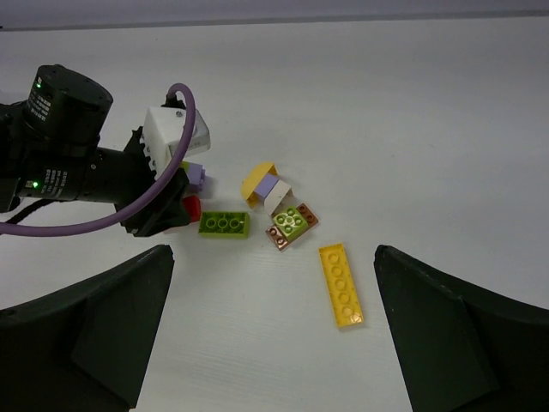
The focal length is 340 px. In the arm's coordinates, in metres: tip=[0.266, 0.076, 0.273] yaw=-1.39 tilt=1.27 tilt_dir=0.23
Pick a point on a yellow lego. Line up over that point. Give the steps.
Yellow lego: at (347, 312)
Where the gripper would land: (312, 314)
Offset right in the picture ~ 0.041 m
Offset up in the picture ~ 0.000 m
Picture right, in the arm's axes = (cos(yaw), sin(yaw)) = (cos(-1.39), sin(-1.39)) = (0.180, -0.984)
Picture up, in the arm's axes = (-sin(yaw), cos(yaw)) = (0.984, 0.180)
Move = offset right * picture right + offset up * picture up = 0.041 * (0.180, -0.984) + 0.000 * (0.984, 0.180) = (0.007, -0.040) m
Target = tip + move = (0.266, 0.076) + (0.007, -0.040) = (0.273, 0.036) m
Length of the move = sqrt(0.007**2 + (-0.040)**2) = 0.041 m
Lined up to begin with (within 0.02 m)? 0.041 >= 0.02, so no
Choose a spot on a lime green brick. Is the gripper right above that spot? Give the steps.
Lime green brick: at (232, 225)
Where the gripper would land: (312, 314)
Offset right in the picture ~ -0.099 m
Offset up in the picture ~ 0.111 m
Picture right, in the arm's axes = (cos(yaw), sin(yaw)) = (cos(-1.39), sin(-1.39)) = (0.180, -0.984)
Picture up, in the arm's axes = (-sin(yaw), cos(yaw)) = (0.984, 0.180)
Move = offset right * picture right + offset up * picture up = -0.099 * (0.180, -0.984) + 0.111 * (0.984, 0.180) = (0.091, 0.117) m
Target = tip + move = (0.266, 0.076) + (0.091, 0.117) = (0.357, 0.193) m
Length of the move = sqrt(0.091**2 + 0.117**2) = 0.148 m
Lined up (within 0.02 m)? 0.148 >= 0.02, so no
